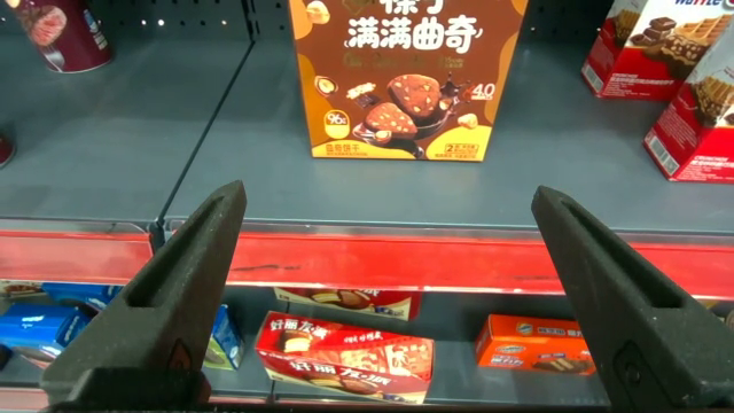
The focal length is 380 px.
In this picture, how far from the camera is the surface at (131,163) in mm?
Approximately 309 mm.
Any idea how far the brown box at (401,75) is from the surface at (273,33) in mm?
Approximately 280 mm.
